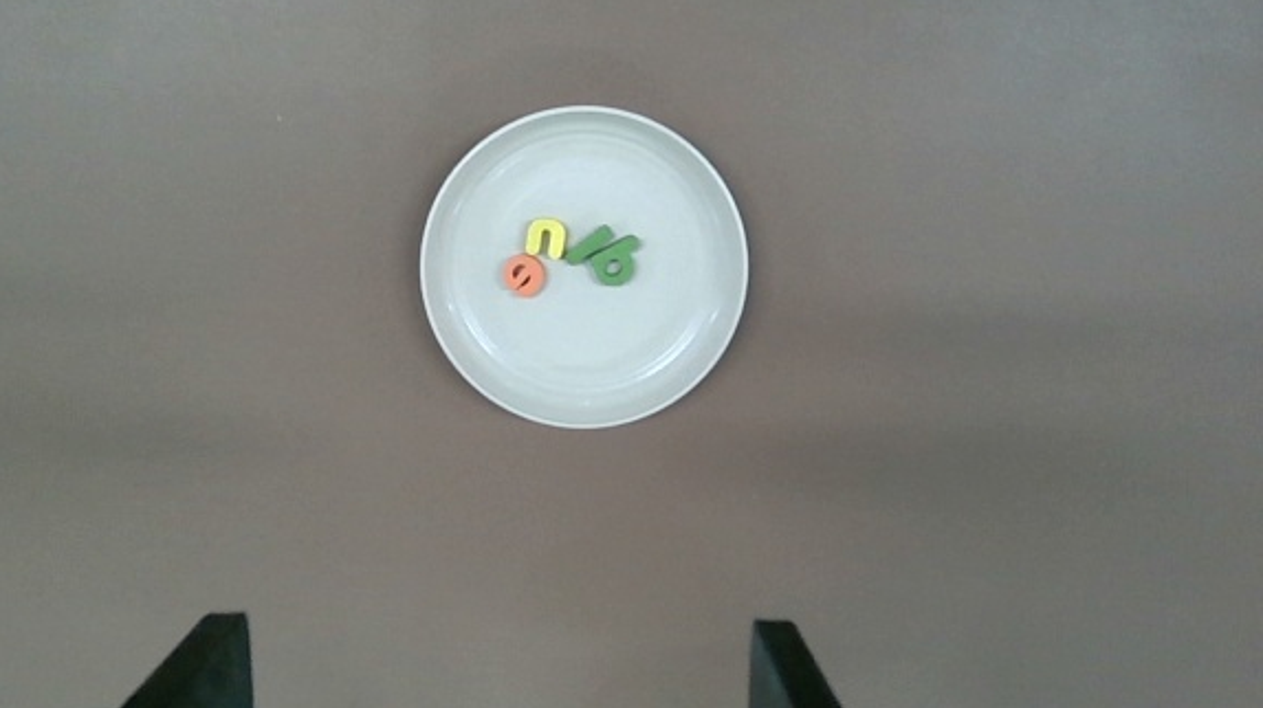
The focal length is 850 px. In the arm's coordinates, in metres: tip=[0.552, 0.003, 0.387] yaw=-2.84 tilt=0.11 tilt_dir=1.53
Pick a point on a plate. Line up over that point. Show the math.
Plate: at (670, 337)
Going straight down, the gripper lands at: (562, 291)
Offset right in the picture ≈ 0.067 m
Offset up in the picture ≈ -0.029 m
Picture right, in the arm's axes = (cos(yaw), sin(yaw)) = (cos(-2.84), sin(-2.84)) = (-0.955, -0.297)
Picture up, in the arm's axes = (-sin(yaw), cos(yaw)) = (0.297, -0.955)
Move = offset right × picture right + offset up × picture up = 0.067 × (-0.955, -0.297) + (-0.029) × (0.297, -0.955) = (-0.073, 0.008) m
Goal = tip + move = (0.552, 0.003) + (-0.073, 0.008) = (0.479, 0.011) m
Distance to move = √((-0.073)² + 0.008²) = 0.073 m
Lined up before moving (within 0.02 m)? 0.073 ≥ 0.02, so no
